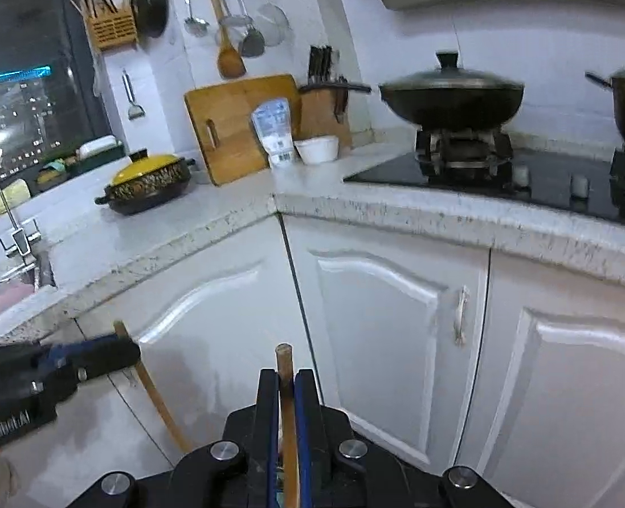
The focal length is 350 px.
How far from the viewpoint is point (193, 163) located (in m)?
1.014

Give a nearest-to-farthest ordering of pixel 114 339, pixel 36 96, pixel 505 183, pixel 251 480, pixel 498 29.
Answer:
pixel 251 480, pixel 114 339, pixel 505 183, pixel 498 29, pixel 36 96

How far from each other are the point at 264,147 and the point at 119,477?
97.8cm

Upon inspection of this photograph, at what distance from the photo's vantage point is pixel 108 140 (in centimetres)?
95.7

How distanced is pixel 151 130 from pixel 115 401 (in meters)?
0.863

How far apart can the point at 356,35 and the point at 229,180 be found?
66.2cm

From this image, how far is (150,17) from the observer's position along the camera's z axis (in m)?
0.813

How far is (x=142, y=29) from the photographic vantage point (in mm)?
857

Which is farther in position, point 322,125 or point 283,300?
point 322,125

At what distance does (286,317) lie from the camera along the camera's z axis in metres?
0.837

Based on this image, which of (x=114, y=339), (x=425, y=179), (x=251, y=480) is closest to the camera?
(x=251, y=480)

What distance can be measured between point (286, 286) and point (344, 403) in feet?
1.295

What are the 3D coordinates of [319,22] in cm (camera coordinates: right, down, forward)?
(4.0, -73.4, 93.7)

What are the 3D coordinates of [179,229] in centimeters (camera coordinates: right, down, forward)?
(-24.1, -4.8, 61.0)

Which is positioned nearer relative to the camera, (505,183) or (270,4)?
(505,183)

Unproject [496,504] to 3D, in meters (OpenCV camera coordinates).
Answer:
(0.041, 0.051, 0.053)

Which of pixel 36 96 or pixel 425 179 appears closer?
pixel 425 179

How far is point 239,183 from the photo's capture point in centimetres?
89.0

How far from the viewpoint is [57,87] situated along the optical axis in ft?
2.859

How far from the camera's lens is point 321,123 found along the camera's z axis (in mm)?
986

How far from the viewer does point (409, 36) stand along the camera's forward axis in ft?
2.949

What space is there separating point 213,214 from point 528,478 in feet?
2.777

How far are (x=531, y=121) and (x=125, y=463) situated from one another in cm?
130.1
